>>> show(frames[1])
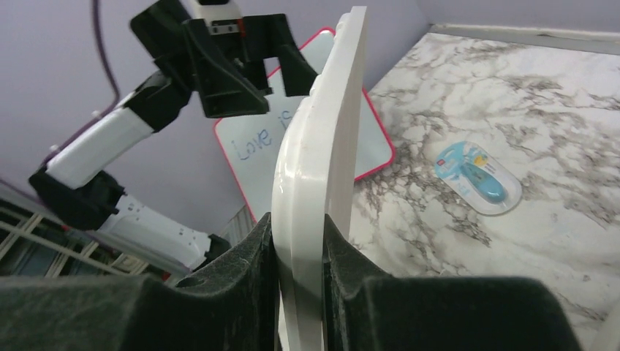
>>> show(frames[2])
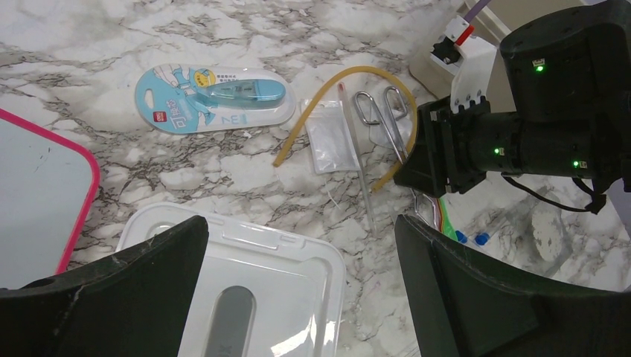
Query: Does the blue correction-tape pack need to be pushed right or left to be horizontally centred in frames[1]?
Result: left
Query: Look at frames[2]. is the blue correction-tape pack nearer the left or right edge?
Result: left
